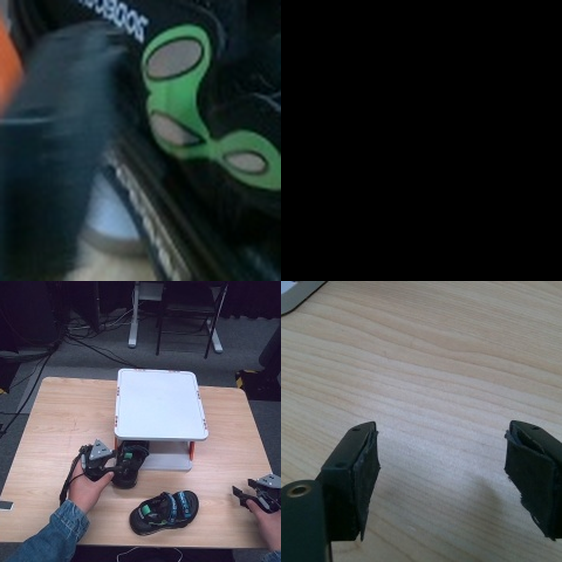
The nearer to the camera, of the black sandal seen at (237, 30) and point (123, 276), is the black sandal seen at (237, 30).
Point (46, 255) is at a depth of 0.082 m.
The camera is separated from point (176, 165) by 0.112 m.
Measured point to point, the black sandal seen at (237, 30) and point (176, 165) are 0.029 m apart.
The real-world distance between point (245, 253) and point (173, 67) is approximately 0.035 m.
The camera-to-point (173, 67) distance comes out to 0.105 m.
